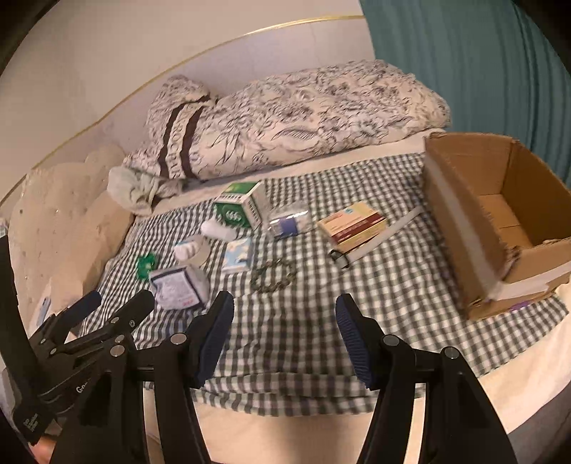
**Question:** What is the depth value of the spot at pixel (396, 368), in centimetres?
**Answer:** 6.0

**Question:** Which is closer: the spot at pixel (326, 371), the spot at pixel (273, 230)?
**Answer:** spot at pixel (326, 371)

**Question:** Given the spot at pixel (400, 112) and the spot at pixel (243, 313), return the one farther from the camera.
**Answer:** spot at pixel (400, 112)

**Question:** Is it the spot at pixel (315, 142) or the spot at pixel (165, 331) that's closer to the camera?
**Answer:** spot at pixel (165, 331)

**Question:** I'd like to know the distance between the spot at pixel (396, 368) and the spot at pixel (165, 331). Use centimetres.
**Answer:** 39.0

